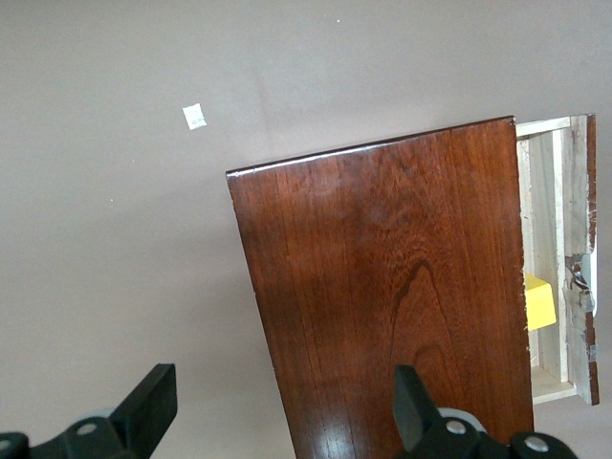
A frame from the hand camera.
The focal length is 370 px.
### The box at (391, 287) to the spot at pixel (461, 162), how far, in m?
0.13

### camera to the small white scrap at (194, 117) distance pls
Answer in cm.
50

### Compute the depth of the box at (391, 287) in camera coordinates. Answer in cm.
35

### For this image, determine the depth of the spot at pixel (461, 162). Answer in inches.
13

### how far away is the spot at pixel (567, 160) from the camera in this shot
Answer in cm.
38

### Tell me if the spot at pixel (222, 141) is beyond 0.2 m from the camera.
Yes.

